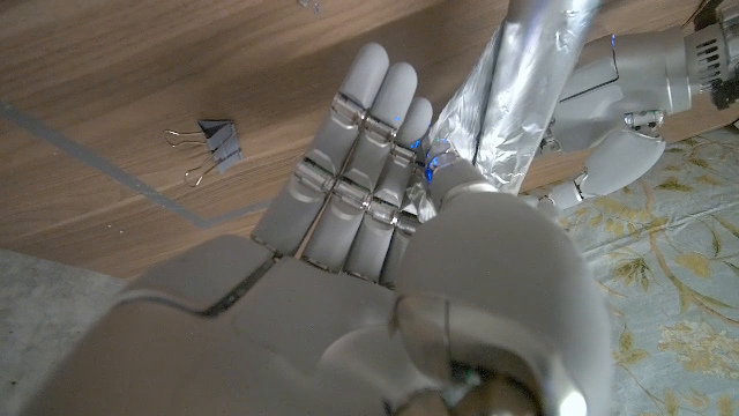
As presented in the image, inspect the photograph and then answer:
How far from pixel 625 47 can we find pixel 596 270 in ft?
1.306

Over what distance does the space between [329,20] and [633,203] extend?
2.083 feet

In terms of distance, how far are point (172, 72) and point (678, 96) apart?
412mm

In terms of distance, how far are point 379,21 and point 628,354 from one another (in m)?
0.564

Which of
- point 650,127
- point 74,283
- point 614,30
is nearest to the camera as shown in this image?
point 650,127

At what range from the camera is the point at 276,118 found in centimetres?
28.7

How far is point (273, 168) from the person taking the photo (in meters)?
0.347

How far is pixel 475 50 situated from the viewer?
0.279 m

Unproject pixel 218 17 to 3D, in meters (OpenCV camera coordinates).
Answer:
(-0.122, -0.144, 0.202)

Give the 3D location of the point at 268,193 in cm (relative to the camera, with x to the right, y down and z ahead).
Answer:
(-16.0, -3.2, 38.8)

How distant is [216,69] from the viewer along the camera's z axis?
232 mm

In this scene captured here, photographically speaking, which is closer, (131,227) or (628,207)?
(131,227)

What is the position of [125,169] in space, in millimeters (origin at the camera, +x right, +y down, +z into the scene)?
(-283, -50, 292)

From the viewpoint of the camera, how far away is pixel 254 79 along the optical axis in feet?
0.809

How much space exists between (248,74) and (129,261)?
0.417 meters

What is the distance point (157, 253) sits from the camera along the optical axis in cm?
44.5

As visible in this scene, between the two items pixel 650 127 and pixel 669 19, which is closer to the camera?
pixel 650 127

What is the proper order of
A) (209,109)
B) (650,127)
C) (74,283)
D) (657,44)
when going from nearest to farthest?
(657,44), (650,127), (209,109), (74,283)

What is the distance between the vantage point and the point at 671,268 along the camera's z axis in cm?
43.6

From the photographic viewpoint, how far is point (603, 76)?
213mm

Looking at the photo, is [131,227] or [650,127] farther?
[131,227]

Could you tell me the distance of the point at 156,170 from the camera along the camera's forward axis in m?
0.304

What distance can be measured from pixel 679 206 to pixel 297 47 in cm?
70.1
